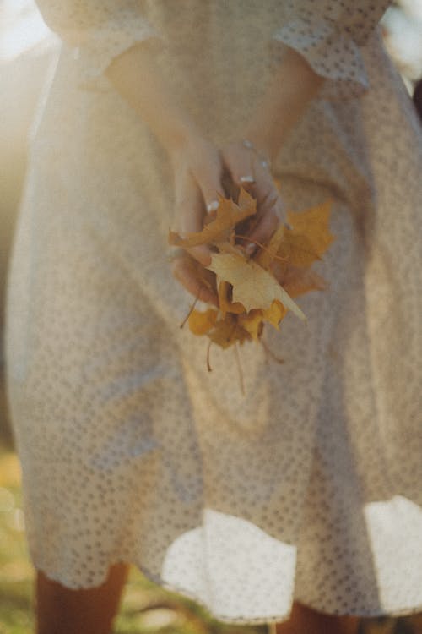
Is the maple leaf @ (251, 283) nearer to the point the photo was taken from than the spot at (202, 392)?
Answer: Yes
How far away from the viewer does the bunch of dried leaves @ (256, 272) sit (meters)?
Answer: The depth is 0.952 m.
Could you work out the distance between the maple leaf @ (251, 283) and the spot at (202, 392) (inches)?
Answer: roughly 9.1 in
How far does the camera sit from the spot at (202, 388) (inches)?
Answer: Around 44.5 in.
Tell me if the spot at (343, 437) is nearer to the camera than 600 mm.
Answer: No
